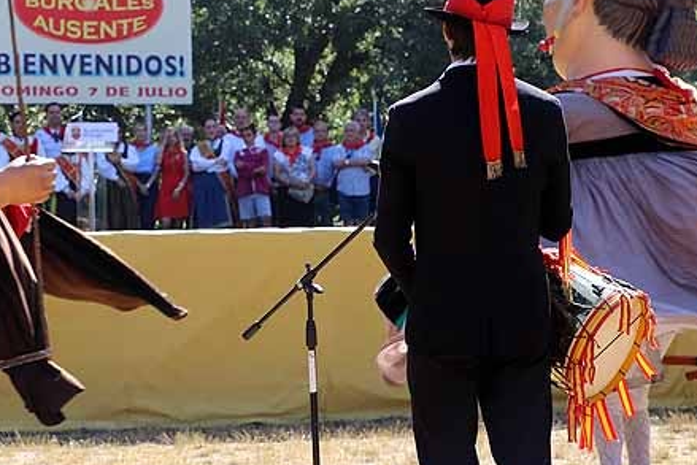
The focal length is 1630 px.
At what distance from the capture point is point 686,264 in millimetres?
6909

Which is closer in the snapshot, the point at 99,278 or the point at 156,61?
the point at 99,278

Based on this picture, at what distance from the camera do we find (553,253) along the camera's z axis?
515cm

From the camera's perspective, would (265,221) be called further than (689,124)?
Yes

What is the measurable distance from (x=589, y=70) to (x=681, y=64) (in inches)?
15.5

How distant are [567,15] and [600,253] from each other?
1.03 m

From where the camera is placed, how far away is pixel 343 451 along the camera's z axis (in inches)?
395

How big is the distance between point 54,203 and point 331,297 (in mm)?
3829

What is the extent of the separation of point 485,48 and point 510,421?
1029mm

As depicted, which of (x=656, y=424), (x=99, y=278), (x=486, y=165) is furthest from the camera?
(x=656, y=424)

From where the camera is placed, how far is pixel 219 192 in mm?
15978

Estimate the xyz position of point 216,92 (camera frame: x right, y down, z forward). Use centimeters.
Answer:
(-246, -261, 3036)

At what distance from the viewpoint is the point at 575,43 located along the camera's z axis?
22.9 ft

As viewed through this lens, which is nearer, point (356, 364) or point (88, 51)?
point (356, 364)

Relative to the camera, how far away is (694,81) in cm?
3298

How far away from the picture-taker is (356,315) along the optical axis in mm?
12009

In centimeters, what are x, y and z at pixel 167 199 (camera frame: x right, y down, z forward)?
(-178, -32, 1596)

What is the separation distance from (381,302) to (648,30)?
2.46 meters

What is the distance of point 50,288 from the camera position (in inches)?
244

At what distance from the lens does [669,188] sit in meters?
6.96

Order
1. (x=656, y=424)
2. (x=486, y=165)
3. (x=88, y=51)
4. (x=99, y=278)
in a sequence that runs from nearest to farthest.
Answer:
(x=486, y=165) < (x=99, y=278) < (x=656, y=424) < (x=88, y=51)

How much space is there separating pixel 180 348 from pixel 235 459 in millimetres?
2125

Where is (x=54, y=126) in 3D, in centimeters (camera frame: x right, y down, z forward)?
(-287, -103, 1576)
